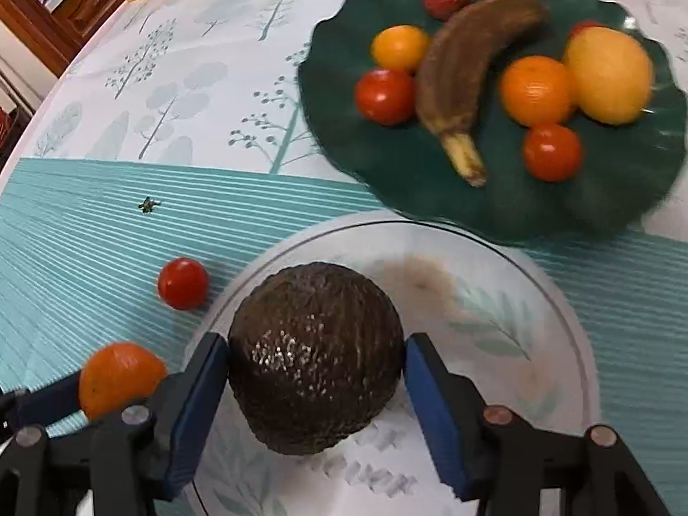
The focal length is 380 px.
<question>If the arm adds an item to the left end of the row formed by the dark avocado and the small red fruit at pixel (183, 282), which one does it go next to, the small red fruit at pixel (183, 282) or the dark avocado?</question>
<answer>the small red fruit</answer>
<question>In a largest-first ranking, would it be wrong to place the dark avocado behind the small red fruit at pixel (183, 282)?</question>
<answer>yes</answer>
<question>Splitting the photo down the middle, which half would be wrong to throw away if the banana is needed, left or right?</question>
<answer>right</answer>
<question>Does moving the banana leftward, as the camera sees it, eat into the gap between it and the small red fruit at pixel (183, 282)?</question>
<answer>yes</answer>
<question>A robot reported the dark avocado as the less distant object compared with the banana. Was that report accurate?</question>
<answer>yes</answer>
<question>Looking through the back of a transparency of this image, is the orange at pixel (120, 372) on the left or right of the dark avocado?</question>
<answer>right</answer>
